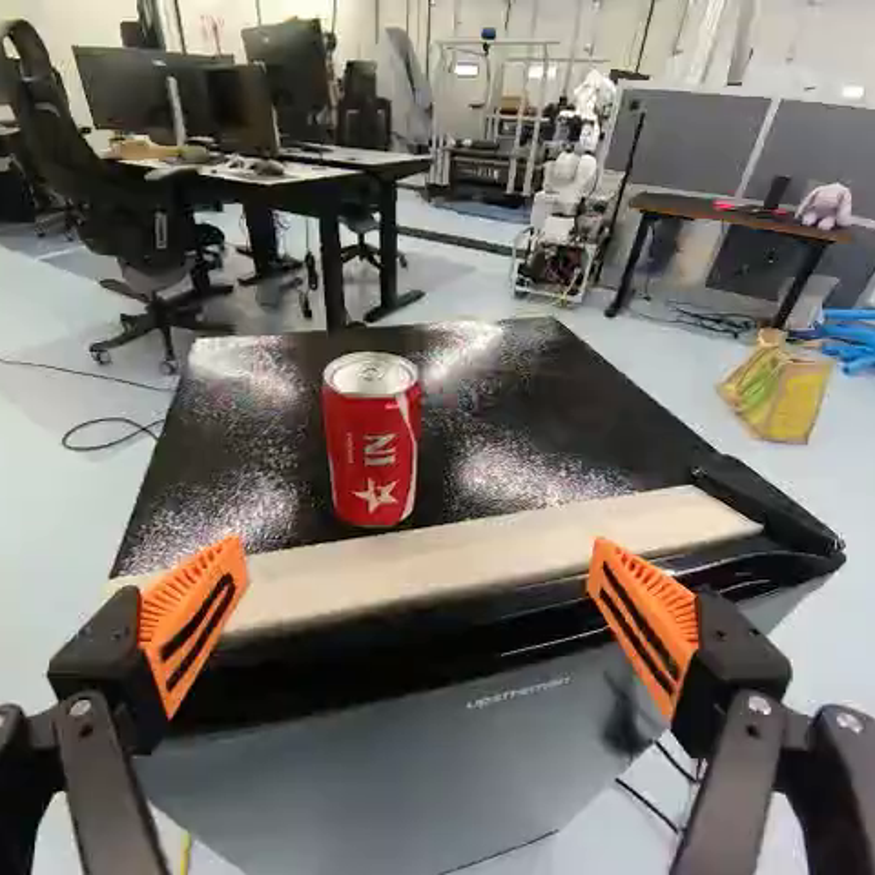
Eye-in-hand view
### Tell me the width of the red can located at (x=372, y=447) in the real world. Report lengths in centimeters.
5.6 centimeters

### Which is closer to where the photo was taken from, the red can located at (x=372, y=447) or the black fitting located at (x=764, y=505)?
the red can

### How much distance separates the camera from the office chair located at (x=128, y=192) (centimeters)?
153.6 centimeters

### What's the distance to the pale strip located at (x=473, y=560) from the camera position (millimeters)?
277 millimeters

